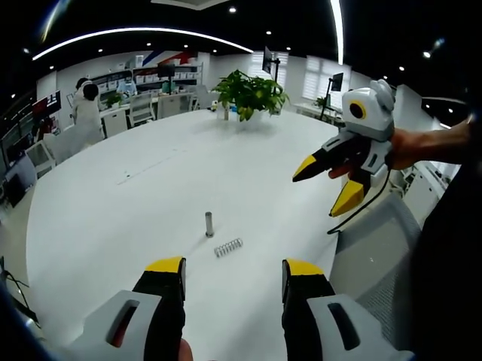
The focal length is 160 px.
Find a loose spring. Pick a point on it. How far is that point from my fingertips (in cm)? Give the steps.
Where the fingertips would meet: pixel (242, 262), depth ≈ 11.6 cm
Loose spring: pixel (227, 246), depth ≈ 26.9 cm
Ahead = object depth − fingertip depth = 26.9 − 11.6 = 15.3 cm
Right of the fingertips ≈ -2.2 cm
Down from the fingertips ≈ 4.6 cm
Straight-line distance = √(ahead² + right² + down²) = √(15.3² + (-2.2)² + 4.6²) = 16.1 cm
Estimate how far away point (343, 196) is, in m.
0.145
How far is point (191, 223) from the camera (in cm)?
30.9
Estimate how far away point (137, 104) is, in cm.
215.2
